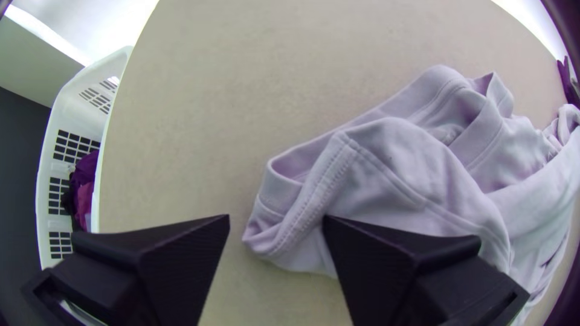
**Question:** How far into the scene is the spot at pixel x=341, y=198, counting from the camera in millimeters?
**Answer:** 96 millimeters or so.

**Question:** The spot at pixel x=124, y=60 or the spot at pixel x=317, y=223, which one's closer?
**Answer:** The spot at pixel x=317, y=223.

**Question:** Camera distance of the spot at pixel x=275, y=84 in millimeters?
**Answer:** The spot at pixel x=275, y=84 sits about 142 millimeters away.

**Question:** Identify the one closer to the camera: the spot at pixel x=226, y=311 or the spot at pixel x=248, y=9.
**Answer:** The spot at pixel x=226, y=311, by the look of it.

